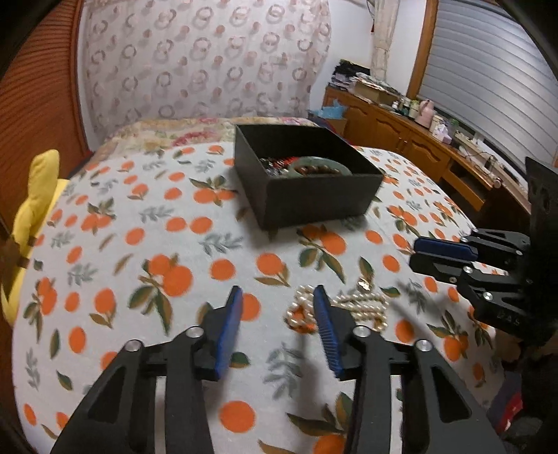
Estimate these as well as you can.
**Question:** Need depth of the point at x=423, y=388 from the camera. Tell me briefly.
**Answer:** From where the picture was taken, the point at x=423, y=388 is about 43 mm away.

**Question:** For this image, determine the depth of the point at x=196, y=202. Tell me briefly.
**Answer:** The depth of the point at x=196, y=202 is 209 mm.

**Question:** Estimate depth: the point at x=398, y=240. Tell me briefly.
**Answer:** The point at x=398, y=240 has a depth from the camera of 217 mm.

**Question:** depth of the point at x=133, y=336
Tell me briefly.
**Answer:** The point at x=133, y=336 lies at roughly 110 mm from the camera.

